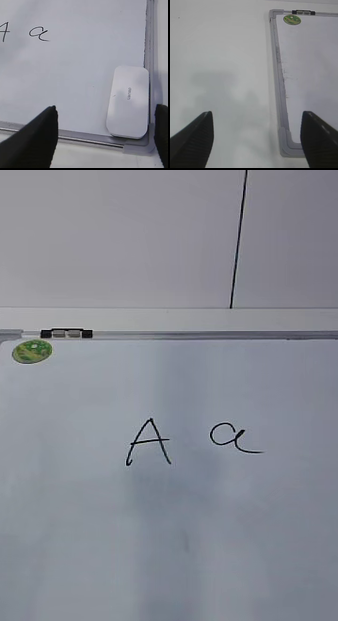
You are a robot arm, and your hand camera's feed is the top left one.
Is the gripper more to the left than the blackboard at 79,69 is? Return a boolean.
False

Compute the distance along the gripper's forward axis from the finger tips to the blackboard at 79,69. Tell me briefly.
261 mm from the fingertips.

